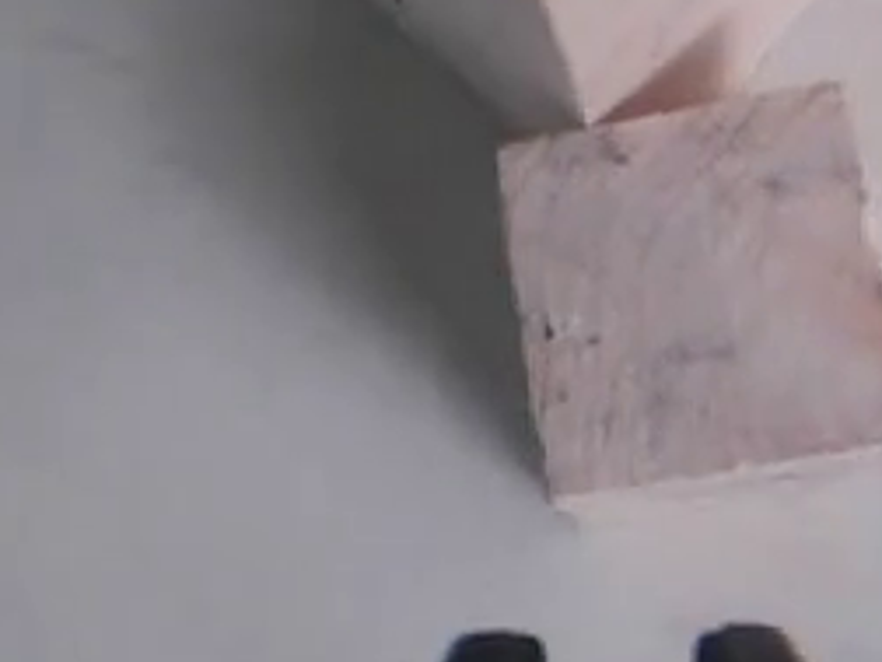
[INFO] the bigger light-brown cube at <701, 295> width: 4cm
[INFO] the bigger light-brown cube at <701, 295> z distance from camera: 18cm
